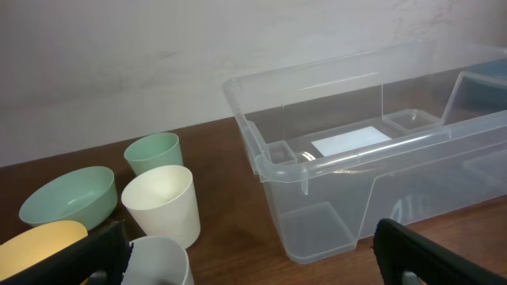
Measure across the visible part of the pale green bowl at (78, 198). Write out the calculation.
True span ≈ 12.0 cm
Edges: (28, 198), (116, 198)
Span in pixels = 116 − 28 = 88 px
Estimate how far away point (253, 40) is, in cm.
56.0
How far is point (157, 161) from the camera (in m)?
0.345
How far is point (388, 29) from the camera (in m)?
0.612
